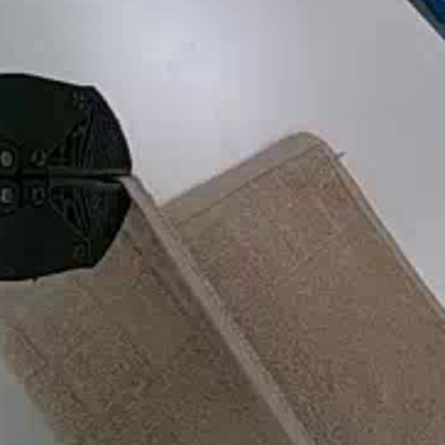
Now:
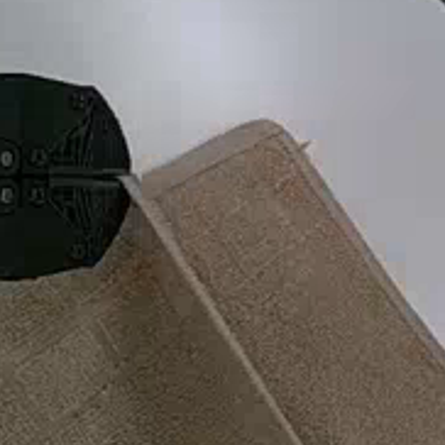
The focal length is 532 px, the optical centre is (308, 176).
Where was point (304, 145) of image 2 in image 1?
[340, 155]
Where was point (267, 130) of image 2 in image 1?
[311, 141]
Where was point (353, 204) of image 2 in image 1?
[378, 205]
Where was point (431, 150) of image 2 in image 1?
[438, 162]
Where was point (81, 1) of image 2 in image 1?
[159, 30]
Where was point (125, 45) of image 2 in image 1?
[196, 68]
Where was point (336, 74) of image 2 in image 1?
[361, 97]
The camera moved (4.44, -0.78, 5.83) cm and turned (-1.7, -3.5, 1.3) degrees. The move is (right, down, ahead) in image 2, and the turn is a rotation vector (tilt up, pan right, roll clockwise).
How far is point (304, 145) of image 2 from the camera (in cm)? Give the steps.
Match in image 1: (340, 155)
Lens distortion: small
Corrected for the turn = (340, 155) rotated by (1.7, 3.5, -1.3) degrees = (372, 138)
Shift in x = 372 - 304 = 68 px
Pixels from centre = 372 - 308 = 64 px
Depth = (focal length * move right - pixels from centre * move ahead) / shift = (532 * 4.44 - 64 * 5.83) / 68 = (2362.08 - 373.12) / 68 = 1988.96 / 68 = 29.2 cm
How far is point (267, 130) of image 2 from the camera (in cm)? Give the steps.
Match in image 1: (311, 141)
Lens distortion: small
Corrected for the turn = (311, 141) rotated by (1.7, 3.5, -1.3) degrees = (343, 125)
Shift in x = 343 - 267 = 76 px
Pixels from centre = 343 - 308 = 35 px
Depth = (focal length * move right - pixels from centre * move ahead) / shift = (532 * 4.44 - 35 * 5.83) / 76 = (2362.08 - 204.05) / 76 = 2158.03 / 76 = 28.4 cm
